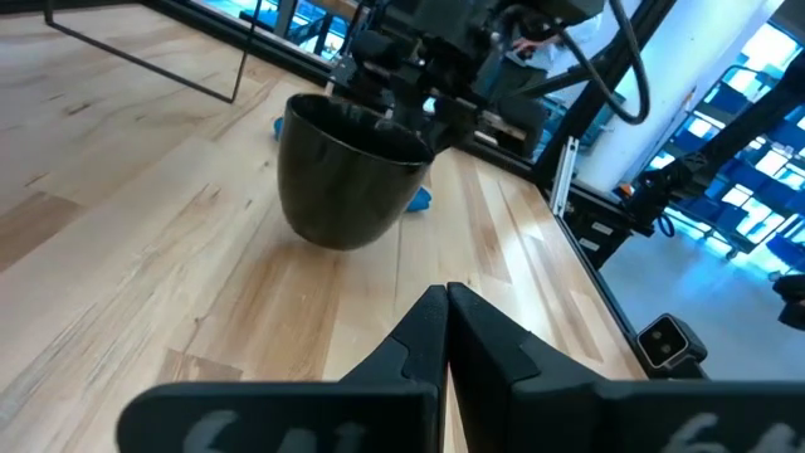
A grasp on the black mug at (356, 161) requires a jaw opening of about 102 millimeters.
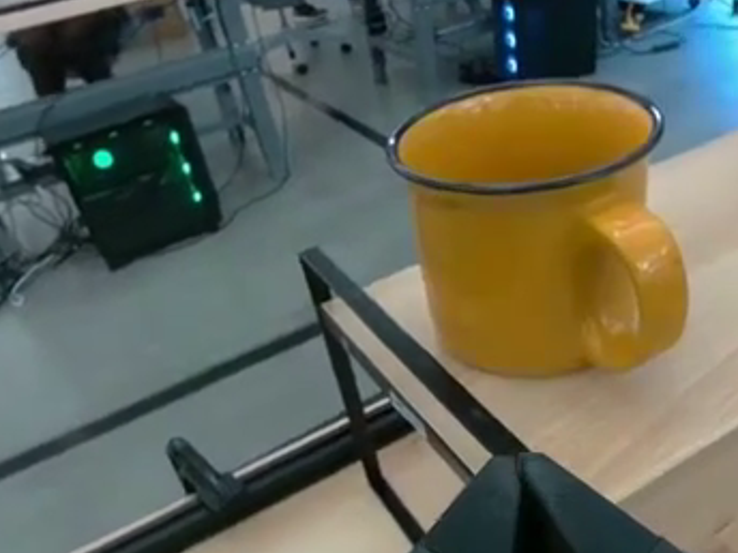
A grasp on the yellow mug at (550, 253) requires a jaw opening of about 93 millimeters.
